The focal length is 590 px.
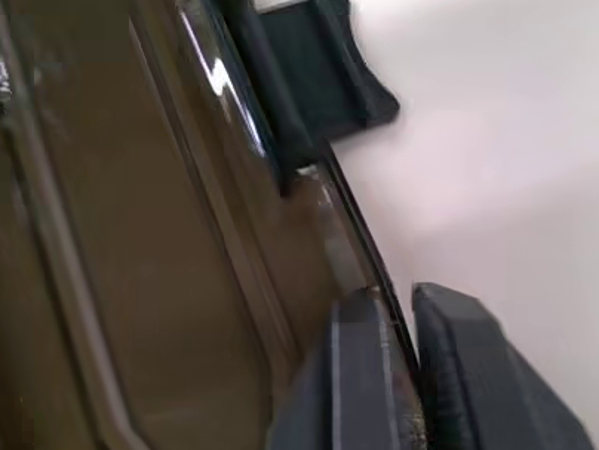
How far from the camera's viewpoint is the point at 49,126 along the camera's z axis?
0.102 m

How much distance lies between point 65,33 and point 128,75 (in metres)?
0.014

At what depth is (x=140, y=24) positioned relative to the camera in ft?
0.356

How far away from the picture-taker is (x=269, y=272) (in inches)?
3.67

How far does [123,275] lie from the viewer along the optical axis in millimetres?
94

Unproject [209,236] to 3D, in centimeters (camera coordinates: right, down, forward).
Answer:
(-1.5, 0.2, 9.6)

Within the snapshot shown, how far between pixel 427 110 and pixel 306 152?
0.109ft

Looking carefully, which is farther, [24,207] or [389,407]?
[24,207]

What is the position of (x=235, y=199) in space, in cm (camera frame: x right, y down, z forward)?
(-1.1, -0.4, 9.8)

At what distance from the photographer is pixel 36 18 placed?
10.9 centimetres

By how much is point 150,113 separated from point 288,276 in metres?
0.038

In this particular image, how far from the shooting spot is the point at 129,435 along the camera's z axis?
8.3 cm

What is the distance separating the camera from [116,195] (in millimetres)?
98

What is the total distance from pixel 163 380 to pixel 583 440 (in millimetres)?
58

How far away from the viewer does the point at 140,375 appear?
0.287 feet

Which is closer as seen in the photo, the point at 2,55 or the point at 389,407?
the point at 389,407

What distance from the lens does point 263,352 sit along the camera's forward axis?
0.088m

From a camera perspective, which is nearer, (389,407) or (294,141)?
(389,407)

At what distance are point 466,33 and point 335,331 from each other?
2.97 inches

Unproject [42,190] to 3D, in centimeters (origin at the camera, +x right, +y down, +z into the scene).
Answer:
(-4.2, -0.6, 9.8)
